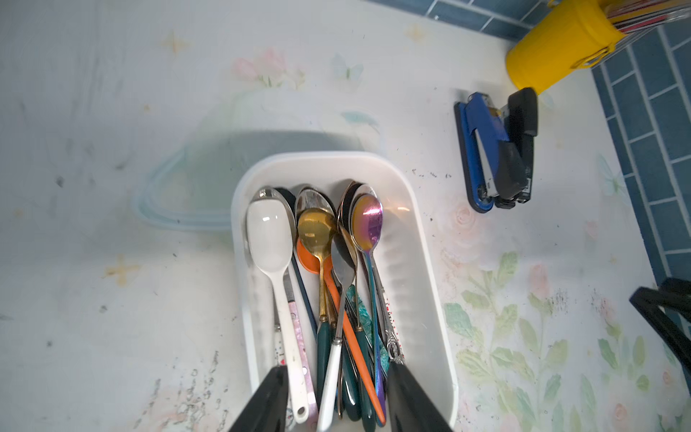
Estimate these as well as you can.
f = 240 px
The glossy white spoon at (270,238) lies roughly 13.8cm from the fingertips.
The separation between the fingertips and the shallow white plastic storage box at (317,158) measures 16.2cm.
Taken left-right from the claw, the gold-bowled spoon at (315,229) is located 2.2cm left.
Along the tool axis, the gold-bowled spoon at (315,229) sits beyond the tool tip by 14.7cm.
Ignoring sideways offset, the iridescent purple spoon at (368,221) is ahead of the fingertips along the gripper's axis by 16.6cm.
Measured sideways from the fingers, the position of the iridescent purple spoon at (368,221) is 3.1cm right.
